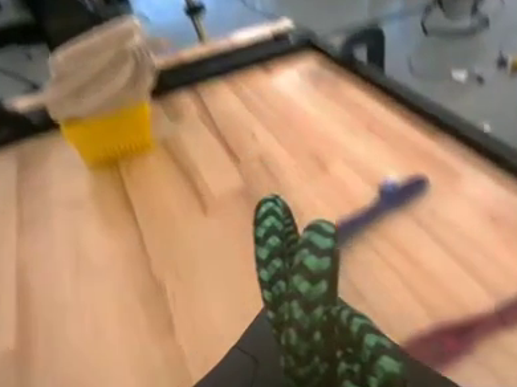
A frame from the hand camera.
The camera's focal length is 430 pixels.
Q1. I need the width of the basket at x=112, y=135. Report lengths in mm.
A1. approximately 62 millimeters

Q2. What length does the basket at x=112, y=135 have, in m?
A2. approximately 0.104 meters

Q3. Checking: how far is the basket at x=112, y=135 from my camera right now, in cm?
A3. approximately 56.8 centimeters

